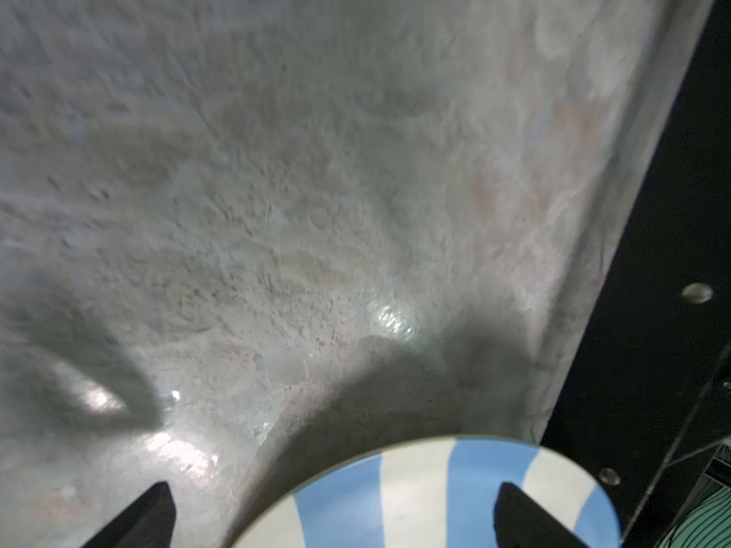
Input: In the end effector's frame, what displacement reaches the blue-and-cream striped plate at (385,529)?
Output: 0.022 m to the right, then 0.061 m down, then 0.027 m forward
